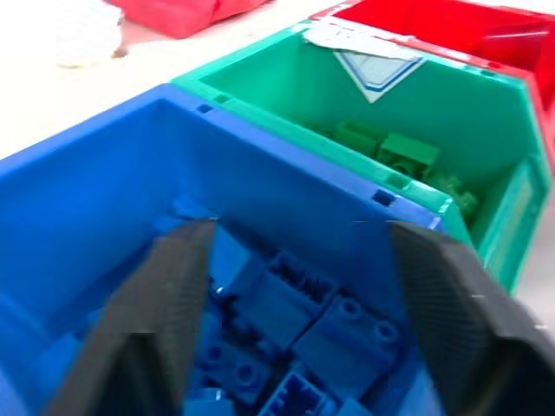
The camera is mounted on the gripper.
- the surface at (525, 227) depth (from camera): 6.9 inches
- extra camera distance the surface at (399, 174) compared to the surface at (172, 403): 2.4 inches
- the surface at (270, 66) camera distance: 8.7 inches
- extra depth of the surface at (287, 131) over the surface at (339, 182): 0.9 inches
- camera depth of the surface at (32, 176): 5.2 inches
